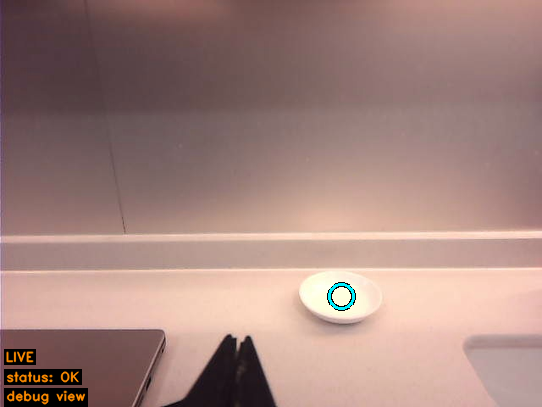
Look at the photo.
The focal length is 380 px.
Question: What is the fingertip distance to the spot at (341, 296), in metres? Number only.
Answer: 0.426

